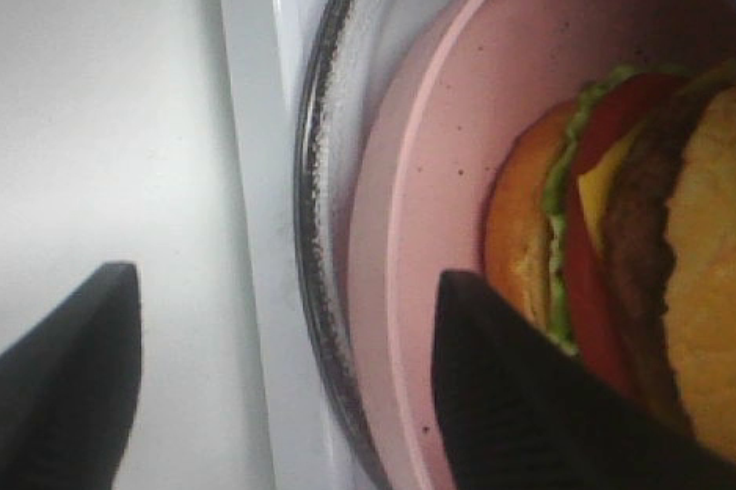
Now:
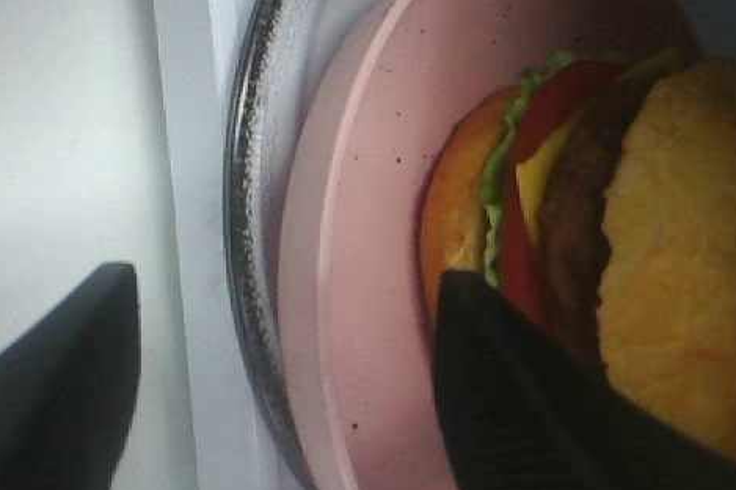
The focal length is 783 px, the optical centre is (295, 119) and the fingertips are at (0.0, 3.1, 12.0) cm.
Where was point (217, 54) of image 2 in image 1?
[284, 71]
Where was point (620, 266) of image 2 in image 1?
[685, 274]
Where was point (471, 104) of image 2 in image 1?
[532, 117]
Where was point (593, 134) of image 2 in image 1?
[654, 145]
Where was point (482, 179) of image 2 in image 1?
[544, 190]
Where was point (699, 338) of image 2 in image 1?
out of view
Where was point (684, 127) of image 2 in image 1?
out of view
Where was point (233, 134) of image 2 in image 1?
[301, 148]
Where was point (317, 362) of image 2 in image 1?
[388, 363]
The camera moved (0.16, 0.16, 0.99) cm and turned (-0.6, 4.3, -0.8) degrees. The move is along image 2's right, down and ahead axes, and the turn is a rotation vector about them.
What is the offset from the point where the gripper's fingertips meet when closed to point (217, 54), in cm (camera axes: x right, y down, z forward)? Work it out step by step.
Match in image 1: (284, 71)
Lens distortion: small
With the camera's turn undone = (284, 71) rotated by (0.6, -4.3, 0.8) degrees = (226, 62)
Disparity in x = 226 - 217 = 9 px, too small to triangulate
Estimated depth ~ 19.5 cm
Right of the camera = (x - centre x) * depth / focal length = (217 - 295) * 19.5 / 783 = -1.9 cm
Down from the camera = (y - centre y) * depth / focal length = (54 - 119) * 19.5 / 783 = -1.6 cm
Offset = (right, down, depth) - fingertips = (-1.9, -1.6, 19.5) - (0.0, 3.1, 12.0) = (-1.9, -4.7, 7.5) cm
Is that point where the fingertips would close? no
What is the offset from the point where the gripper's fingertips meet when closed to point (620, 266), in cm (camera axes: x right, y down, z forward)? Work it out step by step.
Match in image 1: (685, 274)
Lens distortion: small, but the parallax is too slight for a reliable depth
Estimated depth ~ 16.2 cm
Right of the camera = (x - centre x) * depth / focal length = (620 - 295) * 16.2 / 783 = 6.7 cm
Down from the camera = (y - centre y) * depth / focal length = (266 - 119) * 16.2 / 783 = 3.0 cm
Offset = (right, down, depth) - fingertips = (6.7, 3.0, 16.2) - (0.0, 3.1, 12.0) = (6.7, -0.1, 4.2) cm
Is that point where the fingertips would close? no
